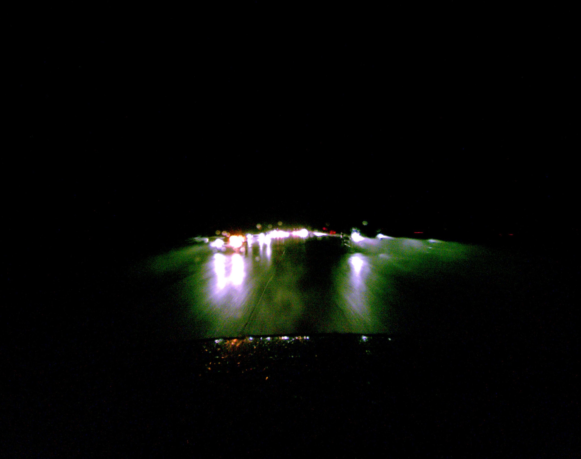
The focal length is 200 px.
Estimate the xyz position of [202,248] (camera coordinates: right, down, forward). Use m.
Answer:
(-9.72, 1.83, 22.19)

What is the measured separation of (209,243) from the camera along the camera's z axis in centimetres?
3031

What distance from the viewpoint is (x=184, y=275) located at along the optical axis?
27.8 ft

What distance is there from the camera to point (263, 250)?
17.5m

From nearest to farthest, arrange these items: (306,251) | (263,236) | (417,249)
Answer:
(417,249), (306,251), (263,236)

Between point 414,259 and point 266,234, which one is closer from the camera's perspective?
point 414,259

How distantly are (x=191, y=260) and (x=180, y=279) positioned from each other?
594 centimetres

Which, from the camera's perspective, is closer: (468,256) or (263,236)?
(468,256)

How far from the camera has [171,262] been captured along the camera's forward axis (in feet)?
39.8

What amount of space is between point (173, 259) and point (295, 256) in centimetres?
827

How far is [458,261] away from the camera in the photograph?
364 inches

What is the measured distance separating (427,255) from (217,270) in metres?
11.2

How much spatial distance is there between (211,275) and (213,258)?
5.54m

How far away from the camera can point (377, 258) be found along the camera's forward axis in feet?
36.3

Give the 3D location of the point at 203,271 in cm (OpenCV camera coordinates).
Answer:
(-396, 177, 921)

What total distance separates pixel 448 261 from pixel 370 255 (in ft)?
12.7

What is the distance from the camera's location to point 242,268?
958cm

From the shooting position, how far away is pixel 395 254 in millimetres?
12319

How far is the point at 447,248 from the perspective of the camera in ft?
33.4

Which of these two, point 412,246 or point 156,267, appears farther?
point 412,246

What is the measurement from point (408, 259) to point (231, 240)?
13.5 meters

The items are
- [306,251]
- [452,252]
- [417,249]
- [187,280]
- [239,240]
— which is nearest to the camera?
[187,280]

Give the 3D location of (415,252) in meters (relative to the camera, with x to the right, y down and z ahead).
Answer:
(7.68, 1.27, 12.66)
